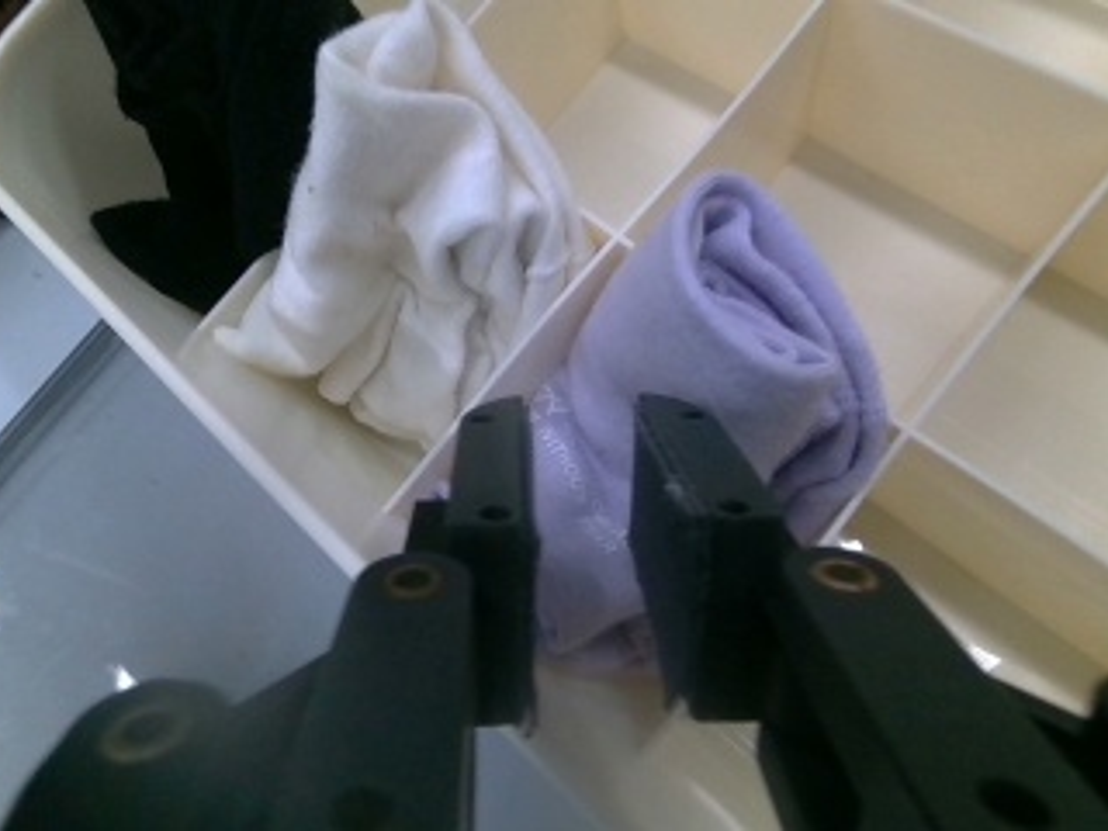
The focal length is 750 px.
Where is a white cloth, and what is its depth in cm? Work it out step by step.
Pixel: (438, 247)
Edges: (306, 163), (558, 293)
Size in pixels = √((558 - 306)² + (293 - 163)²) = 284 px
Physical size ≈ 4.6 cm
Distance = focal length × physical size / size in pixels = 750 × 4.6 / 284 = 12.1 cm
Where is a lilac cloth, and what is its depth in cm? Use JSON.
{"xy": [721, 330], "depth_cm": 9.6}
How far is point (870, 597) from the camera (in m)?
0.065
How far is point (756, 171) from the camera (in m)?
0.163
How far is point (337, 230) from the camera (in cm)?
12.6
